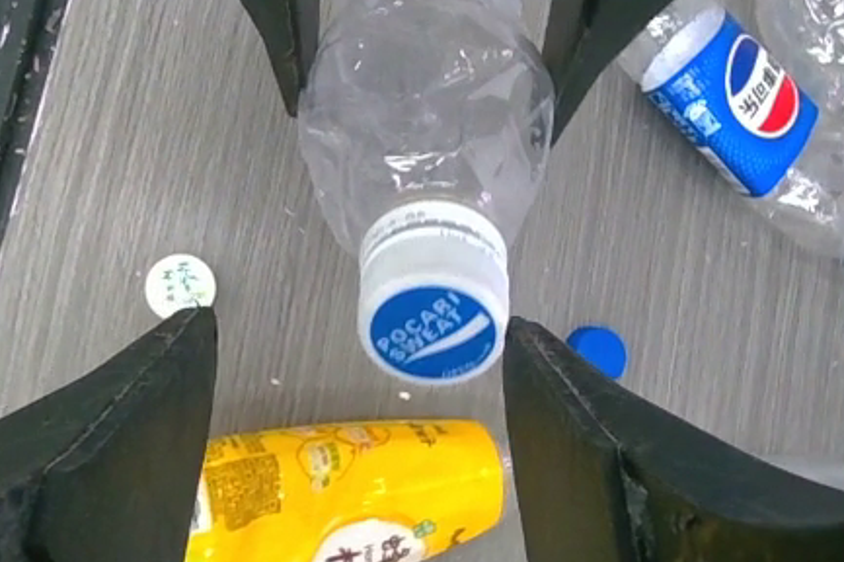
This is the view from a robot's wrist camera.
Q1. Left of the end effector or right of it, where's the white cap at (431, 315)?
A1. It's right for the white cap at (431, 315).

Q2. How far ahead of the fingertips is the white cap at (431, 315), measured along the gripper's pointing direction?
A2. 0.9 centimeters in the pointing direction.

